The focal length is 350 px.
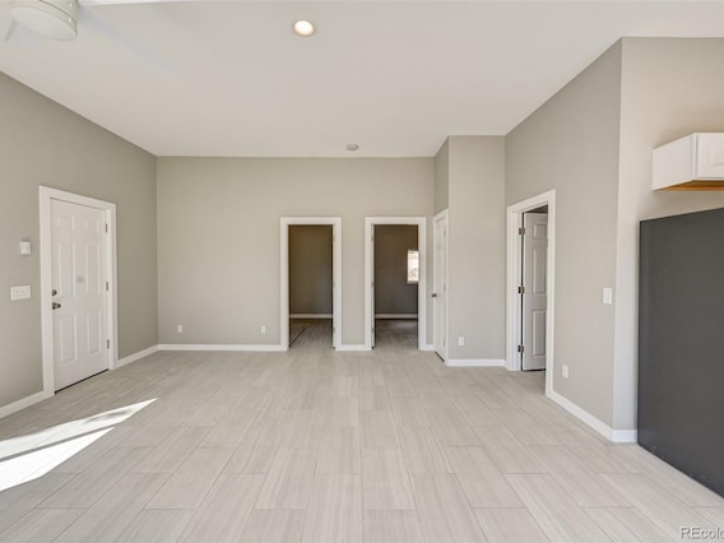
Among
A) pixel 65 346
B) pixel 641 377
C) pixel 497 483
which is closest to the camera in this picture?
pixel 497 483

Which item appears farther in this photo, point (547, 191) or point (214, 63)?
point (547, 191)

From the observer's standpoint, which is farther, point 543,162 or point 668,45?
point 543,162

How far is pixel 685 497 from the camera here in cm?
207

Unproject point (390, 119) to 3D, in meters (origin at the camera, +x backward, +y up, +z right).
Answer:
(-4.04, 1.77, 0.33)

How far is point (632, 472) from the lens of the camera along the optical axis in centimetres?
231

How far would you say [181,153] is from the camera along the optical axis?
5.31m

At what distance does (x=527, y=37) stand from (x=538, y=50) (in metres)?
0.23

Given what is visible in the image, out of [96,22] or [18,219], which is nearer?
[96,22]

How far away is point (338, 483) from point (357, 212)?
4.09 meters

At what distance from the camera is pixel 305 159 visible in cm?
552

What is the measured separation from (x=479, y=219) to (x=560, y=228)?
4.59 ft

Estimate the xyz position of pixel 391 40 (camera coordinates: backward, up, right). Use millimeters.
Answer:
(-2601, 1733, 223)

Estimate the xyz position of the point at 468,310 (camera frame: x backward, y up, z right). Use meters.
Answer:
(-4.75, -0.53, 1.45)

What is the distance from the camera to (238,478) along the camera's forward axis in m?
2.19

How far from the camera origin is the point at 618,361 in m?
2.72

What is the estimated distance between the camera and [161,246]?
5468 mm

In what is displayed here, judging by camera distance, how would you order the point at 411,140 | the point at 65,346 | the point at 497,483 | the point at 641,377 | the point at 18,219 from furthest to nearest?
the point at 411,140
the point at 65,346
the point at 18,219
the point at 641,377
the point at 497,483

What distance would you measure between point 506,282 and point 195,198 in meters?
4.82

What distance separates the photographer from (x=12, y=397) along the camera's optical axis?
3.11 metres

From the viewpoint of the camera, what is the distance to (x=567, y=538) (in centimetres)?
174

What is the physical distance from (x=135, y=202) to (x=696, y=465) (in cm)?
642

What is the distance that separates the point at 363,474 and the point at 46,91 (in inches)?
179
